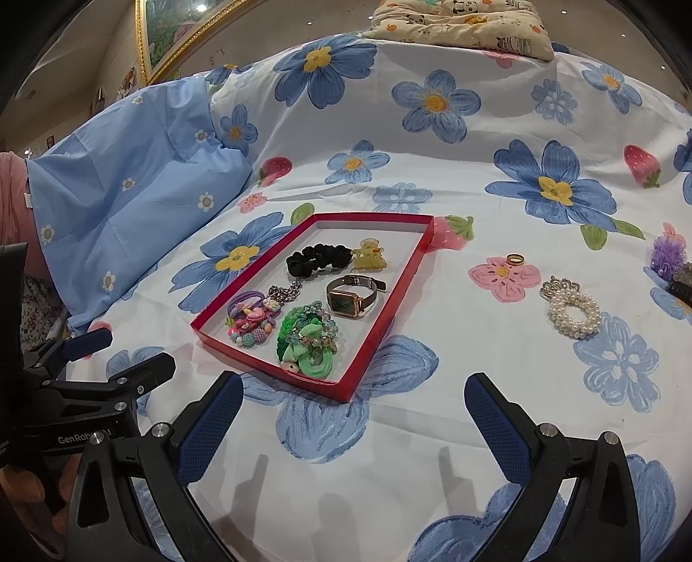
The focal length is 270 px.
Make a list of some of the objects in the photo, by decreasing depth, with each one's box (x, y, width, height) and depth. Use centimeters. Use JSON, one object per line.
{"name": "red shallow box", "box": [191, 212, 243, 190], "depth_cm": 37.0}
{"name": "black scrunchie", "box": [286, 244, 66, 34], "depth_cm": 33.3}
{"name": "silver chain bracelet", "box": [267, 280, 35, 27], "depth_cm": 31.6}
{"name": "gold ring", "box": [506, 254, 19, 12], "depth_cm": 27.3}
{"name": "colorful beaded hair tie", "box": [226, 291, 55, 57], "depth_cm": 27.1}
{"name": "wristwatch", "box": [327, 275, 59, 43], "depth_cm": 26.1}
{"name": "green hair tie", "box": [277, 307, 27, 54], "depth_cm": 26.0}
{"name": "colorful beaded hair tie", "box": [277, 301, 61, 78], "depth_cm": 21.7}
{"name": "green hair tie", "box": [298, 348, 35, 31], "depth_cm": 21.0}
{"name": "pearl bracelet", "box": [540, 276, 62, 63], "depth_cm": 20.6}

